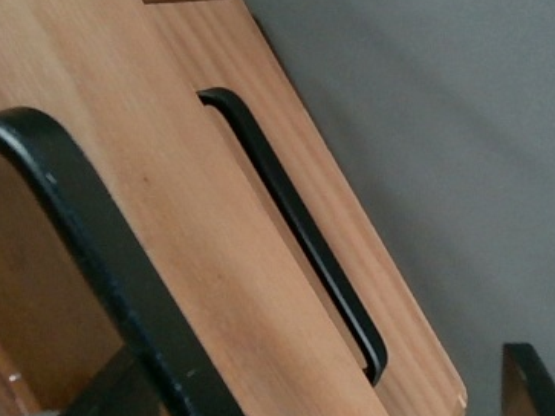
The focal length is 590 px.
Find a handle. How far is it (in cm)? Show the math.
Pixel: (237, 113)
Opposite edges: (215, 87), (383, 368)
Size in the image = sqrt((383 - 215)**2 + (368 - 87)**2) = 327 px
True size ~ 15.9 cm
Depth = focal length * true size / size in the image = 590 * 15.9 / 327 = 28.7 cm
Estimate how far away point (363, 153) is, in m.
0.405
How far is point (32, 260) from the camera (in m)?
0.142
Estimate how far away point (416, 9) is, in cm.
36.6
